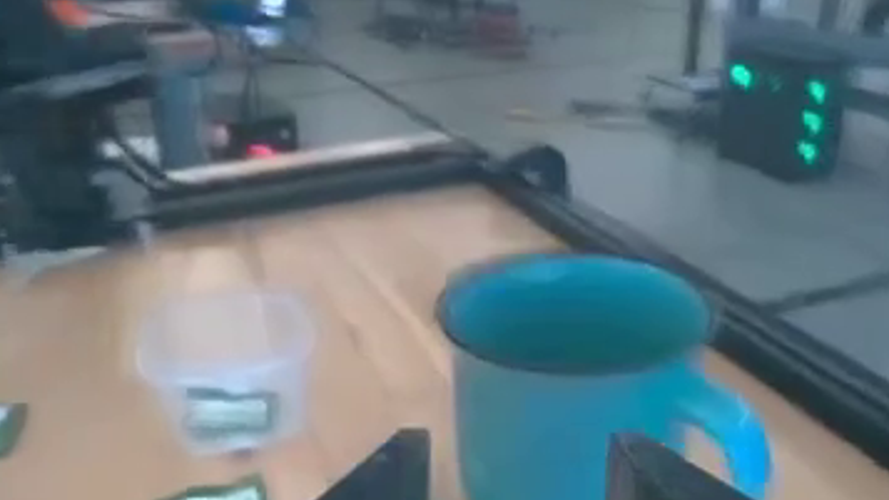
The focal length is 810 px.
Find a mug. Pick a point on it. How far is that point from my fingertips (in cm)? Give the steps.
Where the fingertips would meet: pixel (521, 488), depth ≈ 10.9 cm
Mug: pixel (583, 391), depth ≈ 29.5 cm
Forward = object depth − fingertip depth = 29.5 − 10.9 = 18.6 cm
Right of the fingertips ≈ 4.1 cm
Down from the fingertips ≈ -0.4 cm
Distance = √(forward² + right² + down²) = √(18.6² + 4.1² + (-0.4)²) = 19.1 cm
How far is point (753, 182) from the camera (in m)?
3.369
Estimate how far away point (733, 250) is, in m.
2.765
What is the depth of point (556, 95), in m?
4.375
